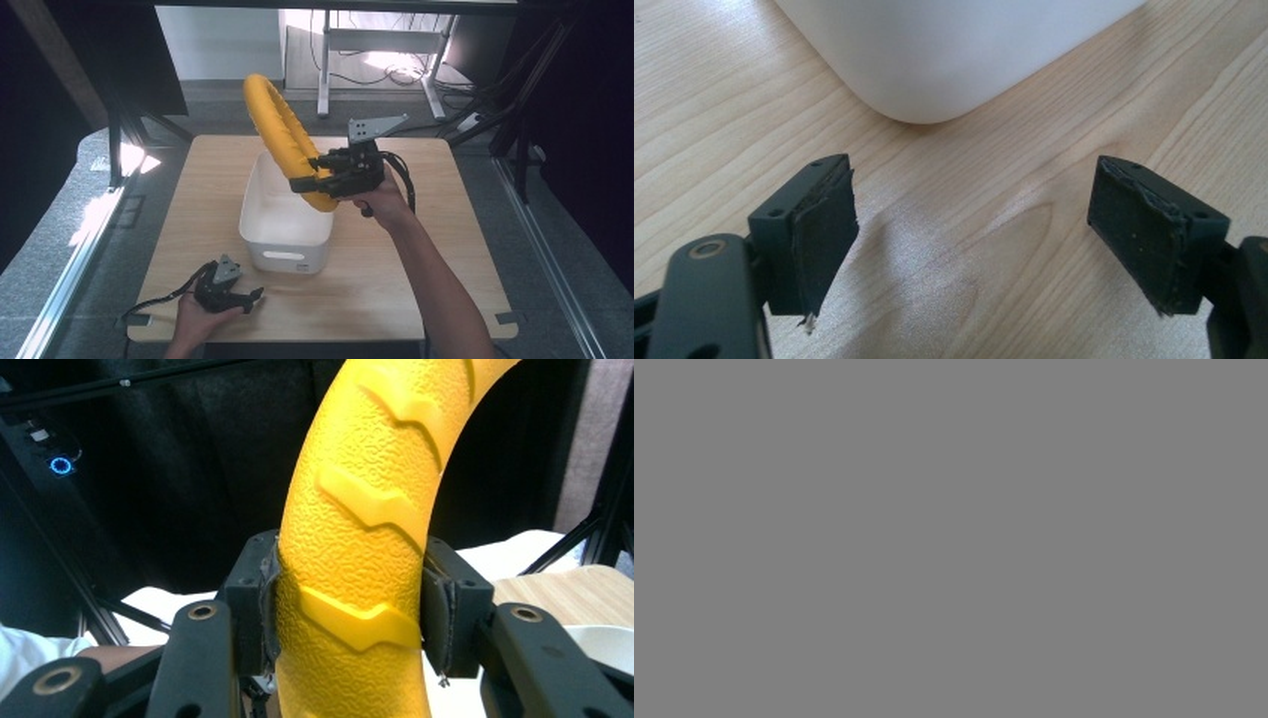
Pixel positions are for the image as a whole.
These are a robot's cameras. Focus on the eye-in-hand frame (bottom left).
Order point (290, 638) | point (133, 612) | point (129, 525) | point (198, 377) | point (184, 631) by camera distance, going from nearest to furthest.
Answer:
point (184, 631), point (290, 638), point (198, 377), point (129, 525), point (133, 612)

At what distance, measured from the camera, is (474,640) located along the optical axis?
0.075m

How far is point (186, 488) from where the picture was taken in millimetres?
1172

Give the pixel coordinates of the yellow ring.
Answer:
[365, 583]

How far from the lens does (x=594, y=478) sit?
1.182 metres

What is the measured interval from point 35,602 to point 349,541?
1.516m

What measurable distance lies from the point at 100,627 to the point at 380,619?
1.598 metres

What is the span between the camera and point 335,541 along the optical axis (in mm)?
78

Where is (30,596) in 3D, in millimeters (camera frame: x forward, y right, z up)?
(1154, -1023, -208)

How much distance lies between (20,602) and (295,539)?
4.835ft

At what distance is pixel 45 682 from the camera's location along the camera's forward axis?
51 millimetres

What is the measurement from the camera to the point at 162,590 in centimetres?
143.5

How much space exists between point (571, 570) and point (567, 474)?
3.080ft

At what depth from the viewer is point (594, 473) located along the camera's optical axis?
117.5cm

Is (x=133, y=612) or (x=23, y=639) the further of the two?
(x=133, y=612)

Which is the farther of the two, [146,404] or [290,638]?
[146,404]

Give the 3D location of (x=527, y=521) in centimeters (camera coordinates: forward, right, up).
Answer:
(139.1, 90.7, 7.2)

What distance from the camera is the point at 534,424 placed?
1.189 m
